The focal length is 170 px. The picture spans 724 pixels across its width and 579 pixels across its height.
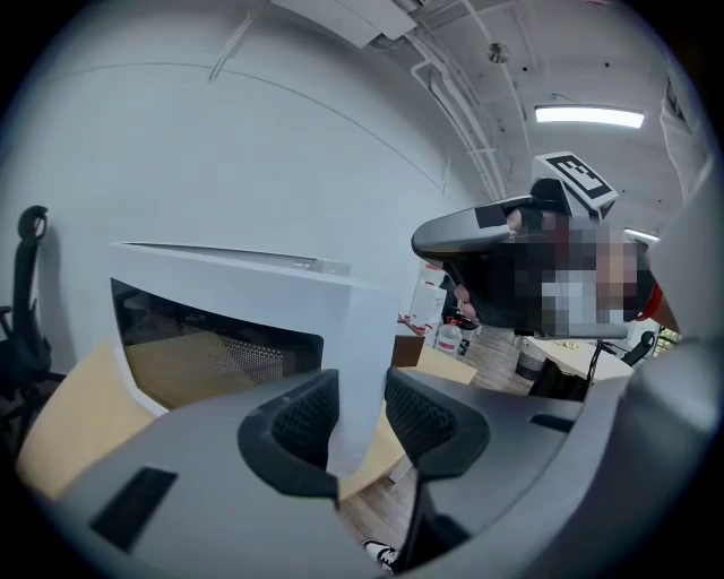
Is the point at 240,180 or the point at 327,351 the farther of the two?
the point at 240,180

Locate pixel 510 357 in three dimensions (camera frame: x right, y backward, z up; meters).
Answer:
(2.435, -2.133, -1.164)

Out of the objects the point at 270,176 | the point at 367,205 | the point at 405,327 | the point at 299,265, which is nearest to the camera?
the point at 299,265

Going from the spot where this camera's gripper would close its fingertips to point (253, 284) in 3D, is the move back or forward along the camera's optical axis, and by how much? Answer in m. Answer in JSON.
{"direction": "back", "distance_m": 0.031}

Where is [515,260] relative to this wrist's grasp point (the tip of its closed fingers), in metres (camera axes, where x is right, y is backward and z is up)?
(0.129, -0.011, 0.076)

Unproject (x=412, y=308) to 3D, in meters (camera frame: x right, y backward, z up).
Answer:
(0.716, -2.306, -0.302)

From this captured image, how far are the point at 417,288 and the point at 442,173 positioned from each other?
1821mm

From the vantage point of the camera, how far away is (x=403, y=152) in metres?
1.61

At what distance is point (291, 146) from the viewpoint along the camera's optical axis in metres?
0.95

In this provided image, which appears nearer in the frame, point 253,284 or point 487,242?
point 253,284

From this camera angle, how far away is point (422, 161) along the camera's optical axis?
184.3 cm

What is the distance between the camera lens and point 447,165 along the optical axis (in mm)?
2220

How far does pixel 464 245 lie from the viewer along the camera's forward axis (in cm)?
12.1

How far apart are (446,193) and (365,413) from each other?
9.945 feet

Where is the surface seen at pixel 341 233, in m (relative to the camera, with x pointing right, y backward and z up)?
(-0.163, -1.386, 0.443)

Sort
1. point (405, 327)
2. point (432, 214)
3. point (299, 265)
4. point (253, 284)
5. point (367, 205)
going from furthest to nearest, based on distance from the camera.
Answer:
1. point (432, 214)
2. point (367, 205)
3. point (405, 327)
4. point (299, 265)
5. point (253, 284)

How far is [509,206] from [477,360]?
8.909ft

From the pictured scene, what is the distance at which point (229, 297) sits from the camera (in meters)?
0.08

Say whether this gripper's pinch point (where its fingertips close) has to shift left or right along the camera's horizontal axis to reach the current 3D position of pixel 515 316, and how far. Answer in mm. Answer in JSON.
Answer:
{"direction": "right", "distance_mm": 135}

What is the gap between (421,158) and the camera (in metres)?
1.82

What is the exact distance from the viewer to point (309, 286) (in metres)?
0.08

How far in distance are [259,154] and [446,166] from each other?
264.3 cm

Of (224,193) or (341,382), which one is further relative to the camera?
(224,193)

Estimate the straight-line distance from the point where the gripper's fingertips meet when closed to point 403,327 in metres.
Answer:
0.46

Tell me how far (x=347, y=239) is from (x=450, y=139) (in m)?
2.78

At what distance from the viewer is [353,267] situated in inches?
61.02

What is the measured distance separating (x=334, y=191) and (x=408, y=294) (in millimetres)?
1547
